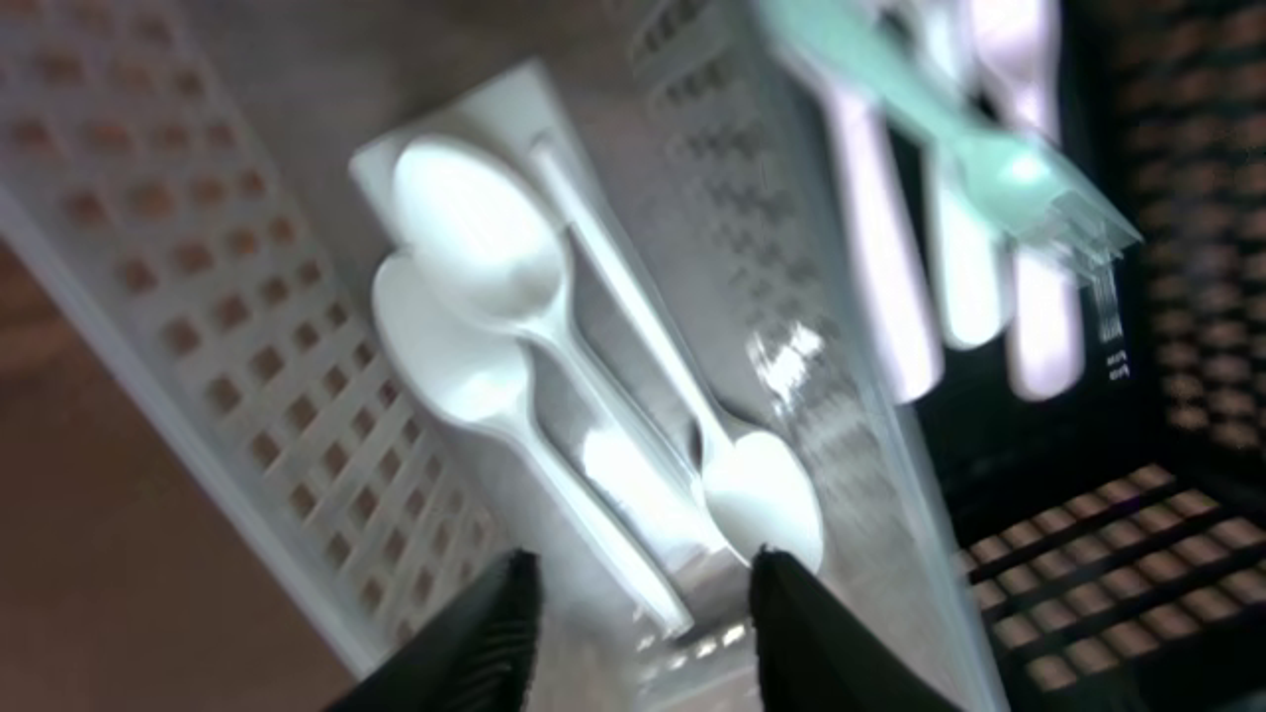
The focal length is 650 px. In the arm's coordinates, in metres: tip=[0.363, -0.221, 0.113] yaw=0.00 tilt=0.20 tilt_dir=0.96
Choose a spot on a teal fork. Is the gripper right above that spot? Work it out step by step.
Teal fork: pixel (950, 119)
Spot straight below the gripper: (592, 359)
Offset right in the image ≈ 0.101 m
Offset up in the image ≈ 0.073 m
Image right, in the arm's axes = (cos(yaw), sin(yaw)) = (cos(0.00), sin(0.00)) = (1.000, 0.000)
Image up, in the arm's axes = (-sin(yaw), cos(yaw)) = (0.000, 1.000)
Move = offset right × image right + offset up × image up = 0.101 × (1.000, 0.000) + 0.073 × (0.000, 1.000) = (0.101, 0.073) m
Goal = tip + move = (0.363, -0.221) + (0.101, 0.073) = (0.464, -0.148) m
Distance to move = √(0.101² + 0.073²) = 0.125 m
Lined up (within 0.02 m)? 0.125 ≥ 0.02, so no
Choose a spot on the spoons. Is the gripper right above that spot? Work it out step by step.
Spoons: pixel (495, 297)
Spot straight below the gripper: (592, 359)
Offset right in the image ≈ -0.028 m
Offset up in the image ≈ 0.022 m
Image right, in the arm's axes = (cos(yaw), sin(yaw)) = (cos(0.00), sin(0.00)) = (1.000, 0.000)
Image up, in the arm's axes = (-sin(yaw), cos(yaw)) = (0.000, 1.000)
Move = offset right × image right + offset up × image up = -0.028 × (1.000, 0.000) + 0.022 × (0.000, 1.000) = (-0.028, 0.022) m
Goal = tip + move = (0.363, -0.221) + (-0.028, 0.022) = (0.335, -0.199) m
Distance to move = √((-0.028)² + 0.022²) = 0.036 m
Lined up (within 0.02 m)? 0.036 ≥ 0.02, so no
